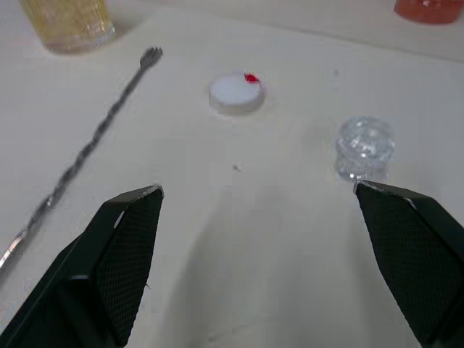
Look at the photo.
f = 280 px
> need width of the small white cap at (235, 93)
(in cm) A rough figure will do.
4 cm
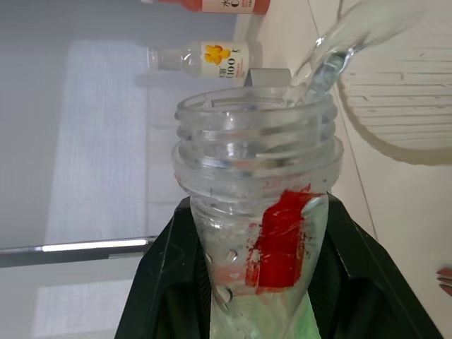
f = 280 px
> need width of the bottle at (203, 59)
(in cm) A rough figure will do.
6 cm
